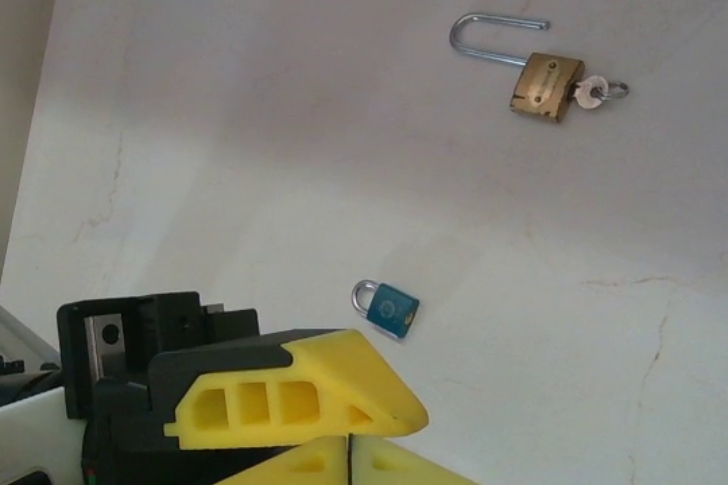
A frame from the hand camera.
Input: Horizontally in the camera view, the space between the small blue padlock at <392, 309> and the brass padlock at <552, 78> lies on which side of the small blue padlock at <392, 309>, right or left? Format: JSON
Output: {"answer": "right"}
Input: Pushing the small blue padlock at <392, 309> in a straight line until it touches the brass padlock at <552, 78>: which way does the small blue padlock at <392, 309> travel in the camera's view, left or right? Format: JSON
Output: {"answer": "right"}
